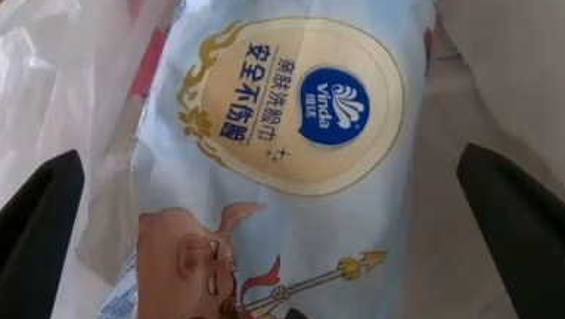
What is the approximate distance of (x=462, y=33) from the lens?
0.911ft

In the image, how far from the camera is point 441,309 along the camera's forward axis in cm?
20.9

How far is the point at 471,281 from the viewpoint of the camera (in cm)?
21.8

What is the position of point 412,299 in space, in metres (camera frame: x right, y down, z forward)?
(0.055, 0.060, 0.209)

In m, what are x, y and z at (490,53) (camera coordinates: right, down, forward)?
(0.109, -0.055, 0.270)

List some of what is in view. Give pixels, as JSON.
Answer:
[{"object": "pack", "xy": [276, 145]}]

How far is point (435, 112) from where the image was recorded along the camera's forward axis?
25.6 centimetres

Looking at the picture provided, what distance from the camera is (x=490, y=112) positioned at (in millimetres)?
258

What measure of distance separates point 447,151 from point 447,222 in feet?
0.122

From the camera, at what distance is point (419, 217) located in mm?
230

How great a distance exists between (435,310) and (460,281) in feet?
0.064

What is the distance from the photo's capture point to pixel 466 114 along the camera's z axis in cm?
25.7

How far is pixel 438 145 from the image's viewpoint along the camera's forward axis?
24.8 cm
